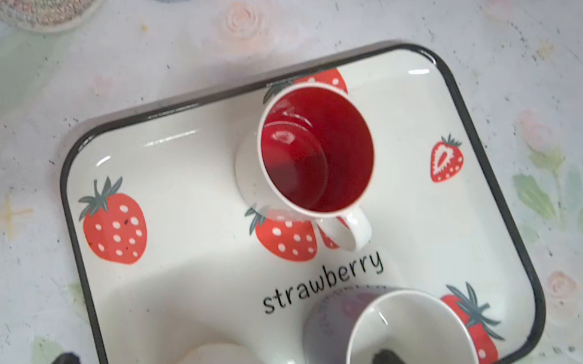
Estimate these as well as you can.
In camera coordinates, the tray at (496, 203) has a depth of 15.7 inches.
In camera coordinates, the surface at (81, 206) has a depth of 11.1 inches.
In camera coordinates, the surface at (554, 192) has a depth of 17.2 inches.
